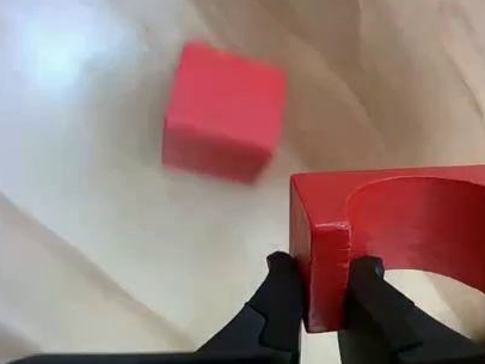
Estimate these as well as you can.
How much is the width of the red cube at [225, 111]? (in metres)
=> Around 0.031 m
Identify whichever of the red arch block at [318, 253] and the red arch-shaped block at [431, 234] lies farther from the camera.
=> The red arch-shaped block
Along the viewing direction, how far away is the red cube at [225, 111]? (in metres)
=> Around 0.107 m
